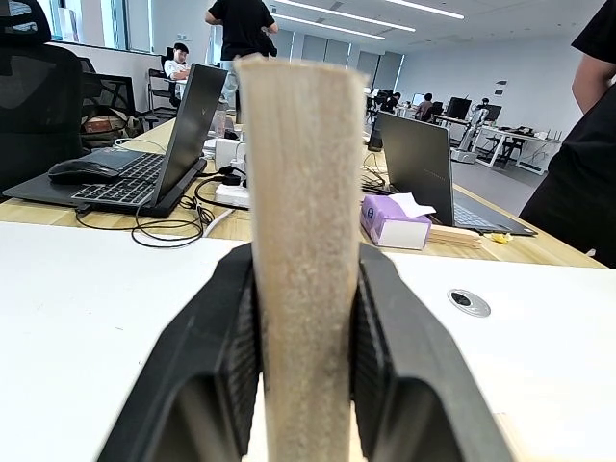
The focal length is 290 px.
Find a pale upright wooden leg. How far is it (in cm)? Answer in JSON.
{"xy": [293, 144], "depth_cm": 6.0}
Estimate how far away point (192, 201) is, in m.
0.613
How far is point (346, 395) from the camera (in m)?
0.073
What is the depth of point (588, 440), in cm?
27.8
